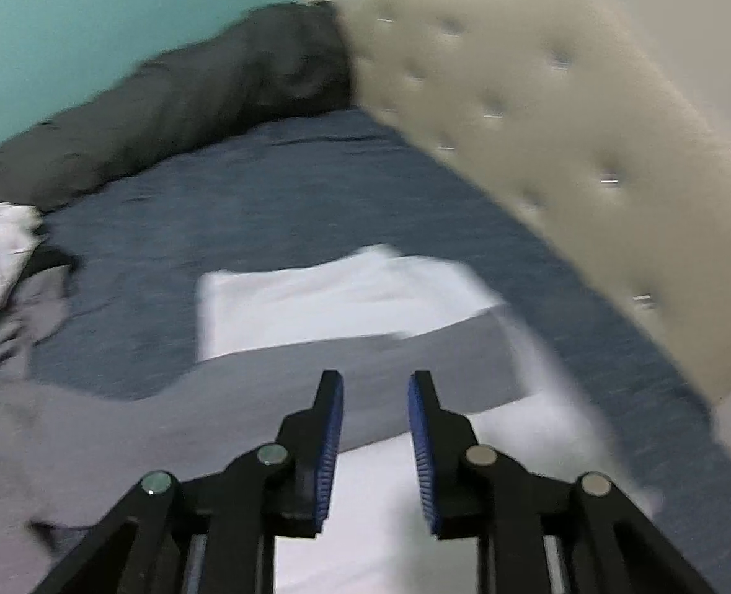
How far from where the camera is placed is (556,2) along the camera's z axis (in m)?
0.265

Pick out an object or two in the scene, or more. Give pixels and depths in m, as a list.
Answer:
- cream tufted headboard (593, 159): 0.323 m
- sleeve (376, 357): 0.254 m
- dark bolster (128, 134): 0.663 m

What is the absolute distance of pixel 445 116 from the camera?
528mm

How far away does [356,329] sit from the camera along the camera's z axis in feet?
0.917

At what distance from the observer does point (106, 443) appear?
0.331 metres

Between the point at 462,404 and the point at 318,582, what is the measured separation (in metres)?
0.137

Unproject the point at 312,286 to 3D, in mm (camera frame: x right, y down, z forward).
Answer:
(-46, -9, 328)

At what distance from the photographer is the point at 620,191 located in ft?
1.007

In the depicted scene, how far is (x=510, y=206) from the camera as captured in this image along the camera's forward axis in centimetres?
47.8

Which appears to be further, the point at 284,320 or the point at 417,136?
the point at 417,136

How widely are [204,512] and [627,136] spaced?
0.400 meters

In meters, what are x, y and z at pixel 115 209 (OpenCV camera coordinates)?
(-0.512, -0.175, 0.643)

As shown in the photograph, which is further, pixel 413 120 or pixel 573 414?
pixel 413 120

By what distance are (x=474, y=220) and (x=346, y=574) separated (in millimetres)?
436

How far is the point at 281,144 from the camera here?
0.718 meters

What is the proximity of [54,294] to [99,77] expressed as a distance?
2.294ft

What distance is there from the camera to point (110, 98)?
68.7cm

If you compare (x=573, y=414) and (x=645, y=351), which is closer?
(x=573, y=414)
